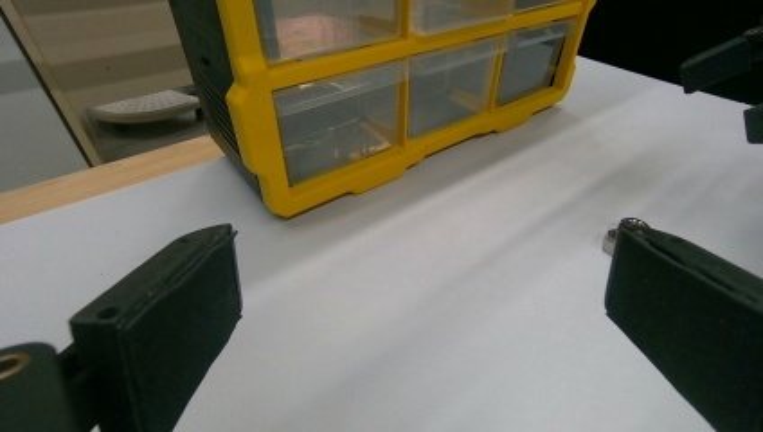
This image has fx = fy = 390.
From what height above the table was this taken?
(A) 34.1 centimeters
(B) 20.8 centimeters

B

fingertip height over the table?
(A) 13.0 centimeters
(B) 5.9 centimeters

A

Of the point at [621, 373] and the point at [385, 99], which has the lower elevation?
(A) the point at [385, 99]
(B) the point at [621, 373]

B

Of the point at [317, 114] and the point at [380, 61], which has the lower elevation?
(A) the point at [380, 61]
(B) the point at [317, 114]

B

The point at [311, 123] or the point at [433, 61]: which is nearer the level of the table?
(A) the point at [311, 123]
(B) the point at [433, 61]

A

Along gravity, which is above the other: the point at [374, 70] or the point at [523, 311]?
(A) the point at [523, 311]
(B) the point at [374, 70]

B

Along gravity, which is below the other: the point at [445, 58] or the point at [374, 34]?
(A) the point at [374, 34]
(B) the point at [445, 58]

B

